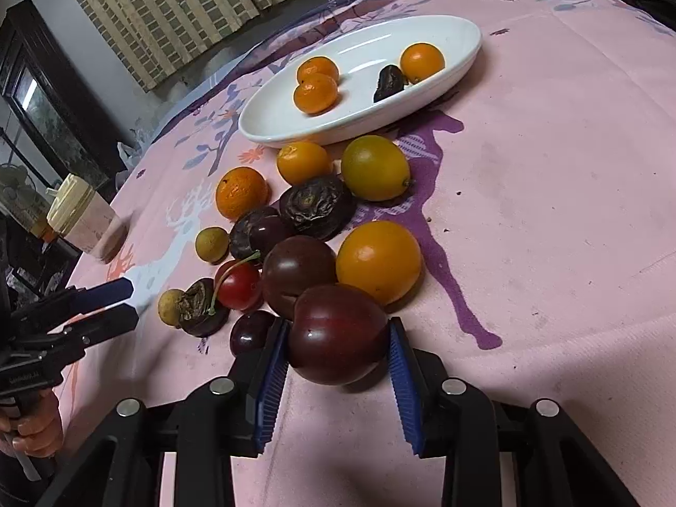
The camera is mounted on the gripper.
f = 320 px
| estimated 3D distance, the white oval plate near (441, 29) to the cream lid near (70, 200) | 49 centimetres. |
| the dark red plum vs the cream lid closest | The dark red plum. |
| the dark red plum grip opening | 4 centimetres. |
